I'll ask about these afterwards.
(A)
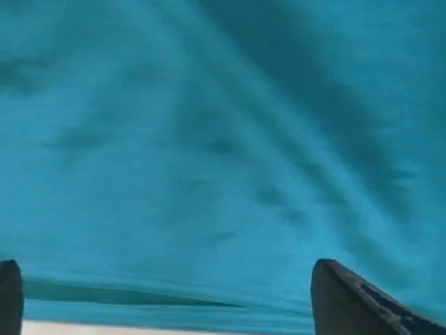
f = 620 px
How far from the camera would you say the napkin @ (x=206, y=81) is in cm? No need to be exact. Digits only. 25
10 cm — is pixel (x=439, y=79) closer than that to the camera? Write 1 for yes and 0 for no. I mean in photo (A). 0
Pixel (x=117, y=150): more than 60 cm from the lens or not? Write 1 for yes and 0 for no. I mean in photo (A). 0
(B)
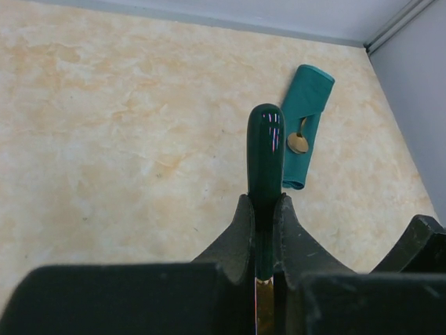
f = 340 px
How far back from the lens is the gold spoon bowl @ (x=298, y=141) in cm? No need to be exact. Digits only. 55
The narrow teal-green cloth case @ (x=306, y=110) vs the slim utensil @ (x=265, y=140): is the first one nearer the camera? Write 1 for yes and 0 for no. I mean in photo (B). 0
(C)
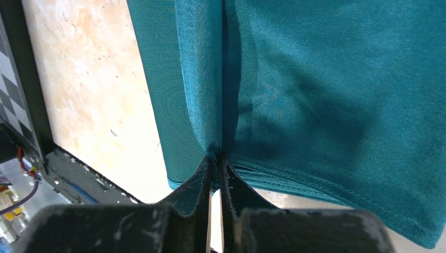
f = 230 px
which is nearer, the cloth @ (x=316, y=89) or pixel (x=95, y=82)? cloth @ (x=316, y=89)
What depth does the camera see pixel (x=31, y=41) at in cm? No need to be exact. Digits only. 24
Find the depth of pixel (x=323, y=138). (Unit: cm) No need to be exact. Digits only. 12
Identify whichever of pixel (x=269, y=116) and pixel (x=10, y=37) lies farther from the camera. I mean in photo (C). pixel (x=10, y=37)
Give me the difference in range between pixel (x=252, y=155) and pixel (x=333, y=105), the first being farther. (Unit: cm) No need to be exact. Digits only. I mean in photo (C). 3
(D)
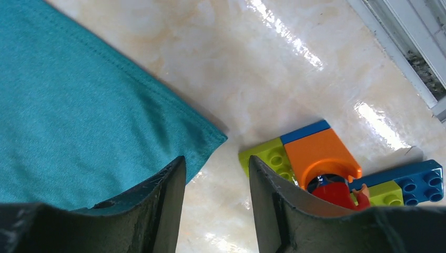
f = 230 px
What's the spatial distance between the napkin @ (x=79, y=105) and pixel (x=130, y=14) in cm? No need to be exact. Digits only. 7
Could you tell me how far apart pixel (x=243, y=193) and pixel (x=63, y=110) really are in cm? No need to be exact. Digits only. 14
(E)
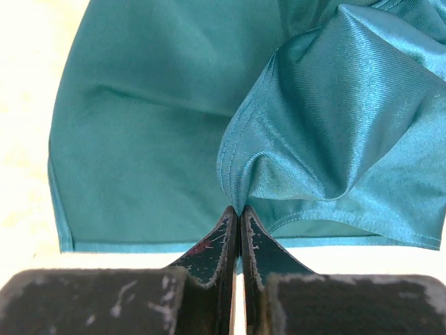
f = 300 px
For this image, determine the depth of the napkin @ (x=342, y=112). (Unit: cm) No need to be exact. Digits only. 14
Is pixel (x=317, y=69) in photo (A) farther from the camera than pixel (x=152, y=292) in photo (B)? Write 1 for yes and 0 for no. 1
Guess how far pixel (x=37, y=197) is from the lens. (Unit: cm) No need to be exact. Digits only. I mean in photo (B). 40
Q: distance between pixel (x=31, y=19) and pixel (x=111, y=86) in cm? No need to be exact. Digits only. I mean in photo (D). 5
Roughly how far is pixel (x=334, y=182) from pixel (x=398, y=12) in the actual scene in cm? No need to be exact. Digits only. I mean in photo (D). 10
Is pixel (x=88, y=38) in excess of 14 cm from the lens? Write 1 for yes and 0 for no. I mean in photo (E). 1
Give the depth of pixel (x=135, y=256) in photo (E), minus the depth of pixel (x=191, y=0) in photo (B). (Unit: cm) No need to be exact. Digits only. -34
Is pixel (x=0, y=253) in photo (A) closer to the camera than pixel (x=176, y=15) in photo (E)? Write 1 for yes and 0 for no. 0
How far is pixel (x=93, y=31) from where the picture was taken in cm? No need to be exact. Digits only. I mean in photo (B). 50
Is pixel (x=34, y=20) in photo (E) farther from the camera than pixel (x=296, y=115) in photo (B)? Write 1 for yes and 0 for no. 0
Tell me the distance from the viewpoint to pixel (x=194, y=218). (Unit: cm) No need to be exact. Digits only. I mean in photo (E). 22
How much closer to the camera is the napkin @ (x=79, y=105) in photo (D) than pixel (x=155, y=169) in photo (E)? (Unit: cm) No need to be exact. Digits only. 6
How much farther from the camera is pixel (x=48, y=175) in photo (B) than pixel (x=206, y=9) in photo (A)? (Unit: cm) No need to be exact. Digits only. 17
